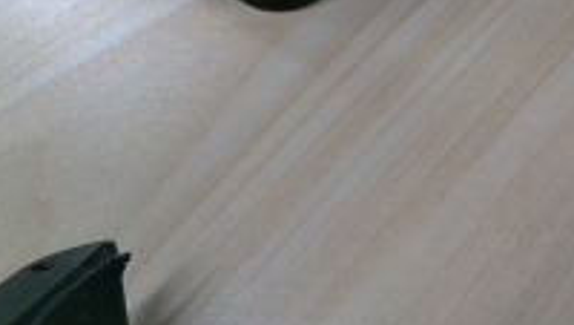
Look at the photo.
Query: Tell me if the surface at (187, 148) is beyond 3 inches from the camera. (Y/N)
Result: Y.
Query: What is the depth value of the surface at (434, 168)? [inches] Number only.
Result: 4.5
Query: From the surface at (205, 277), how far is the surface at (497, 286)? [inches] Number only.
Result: 2.0
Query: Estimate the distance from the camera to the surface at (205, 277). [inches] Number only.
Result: 4.2
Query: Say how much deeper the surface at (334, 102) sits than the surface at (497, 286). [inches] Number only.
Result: 0.9
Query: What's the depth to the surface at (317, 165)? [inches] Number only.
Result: 4.6
